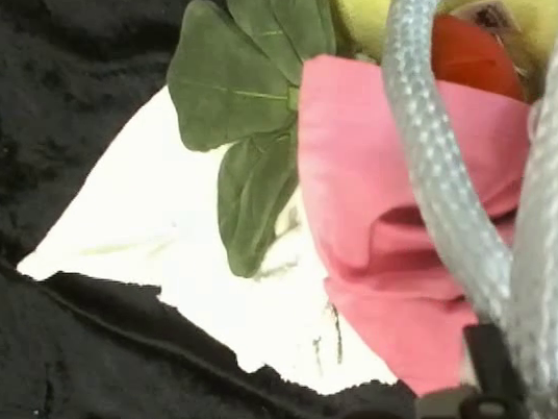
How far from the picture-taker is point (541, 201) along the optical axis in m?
0.14

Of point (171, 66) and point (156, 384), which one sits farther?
point (156, 384)

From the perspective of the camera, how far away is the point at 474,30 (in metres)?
0.29

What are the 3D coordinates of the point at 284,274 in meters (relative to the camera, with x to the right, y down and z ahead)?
(0.003, 0.029, 0.346)

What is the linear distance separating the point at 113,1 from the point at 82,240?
4.72 inches

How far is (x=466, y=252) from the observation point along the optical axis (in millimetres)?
161

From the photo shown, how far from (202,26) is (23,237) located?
16.3 cm

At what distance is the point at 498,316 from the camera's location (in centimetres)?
15.4

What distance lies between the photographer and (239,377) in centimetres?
43.3

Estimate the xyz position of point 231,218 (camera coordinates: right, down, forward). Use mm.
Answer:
(-21, 5, 364)

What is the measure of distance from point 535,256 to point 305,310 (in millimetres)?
201

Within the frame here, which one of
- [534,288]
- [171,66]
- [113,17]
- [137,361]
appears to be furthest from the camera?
[137,361]

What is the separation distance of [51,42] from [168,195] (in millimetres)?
90

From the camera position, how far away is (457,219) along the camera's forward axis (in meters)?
0.17

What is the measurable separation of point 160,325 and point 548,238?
0.31 meters

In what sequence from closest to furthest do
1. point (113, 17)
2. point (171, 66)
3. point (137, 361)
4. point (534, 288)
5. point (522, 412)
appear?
point (522, 412) → point (534, 288) → point (171, 66) → point (113, 17) → point (137, 361)

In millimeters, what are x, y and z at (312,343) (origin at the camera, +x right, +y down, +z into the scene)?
(16, 63, 355)

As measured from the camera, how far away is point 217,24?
0.33 m

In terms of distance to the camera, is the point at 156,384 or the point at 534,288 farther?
the point at 156,384

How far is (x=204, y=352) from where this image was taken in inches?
16.91

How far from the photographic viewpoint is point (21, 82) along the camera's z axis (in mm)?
401

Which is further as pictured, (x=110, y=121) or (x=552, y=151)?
(x=110, y=121)

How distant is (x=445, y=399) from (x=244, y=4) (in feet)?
0.71
